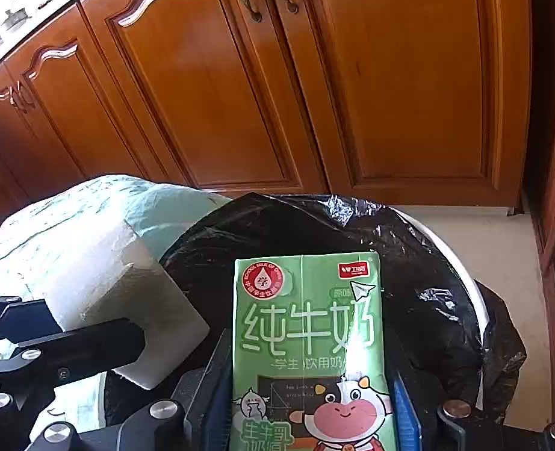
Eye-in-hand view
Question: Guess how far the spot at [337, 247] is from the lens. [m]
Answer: The spot at [337, 247] sits about 0.212 m away.

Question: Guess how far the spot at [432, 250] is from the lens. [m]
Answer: The spot at [432, 250] sits about 0.173 m away.

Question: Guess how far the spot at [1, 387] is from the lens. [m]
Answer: The spot at [1, 387] sits about 0.081 m away.

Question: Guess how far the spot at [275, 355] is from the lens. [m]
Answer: The spot at [275, 355] sits about 0.104 m away.

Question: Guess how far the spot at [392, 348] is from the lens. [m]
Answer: The spot at [392, 348] sits about 0.098 m away.

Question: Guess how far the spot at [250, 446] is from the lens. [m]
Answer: The spot at [250, 446] sits about 0.087 m away.

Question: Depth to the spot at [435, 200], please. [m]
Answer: Depth: 0.812 m.

